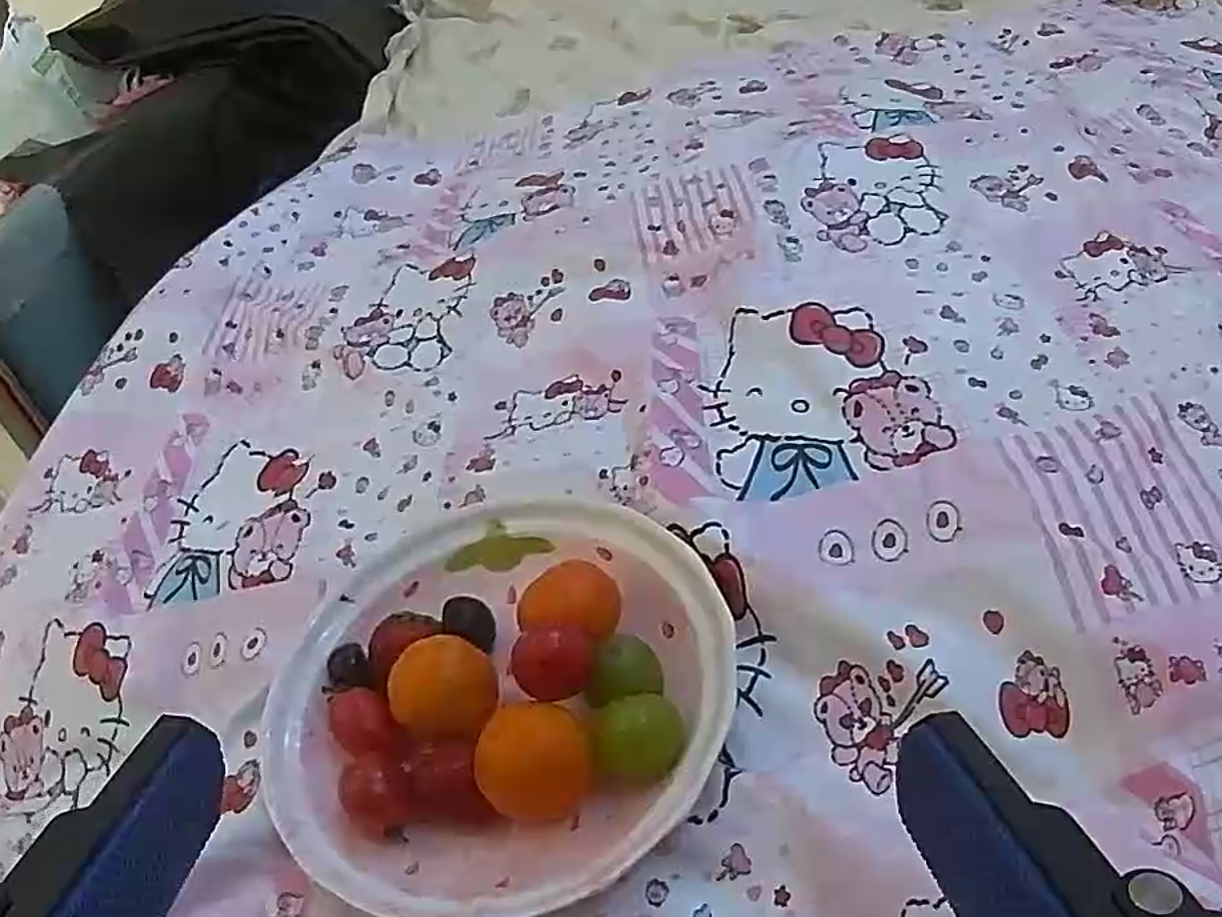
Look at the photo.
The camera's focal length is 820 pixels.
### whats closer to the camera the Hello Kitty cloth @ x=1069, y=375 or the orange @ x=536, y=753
the orange

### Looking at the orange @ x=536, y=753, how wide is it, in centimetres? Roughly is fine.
roughly 4cm

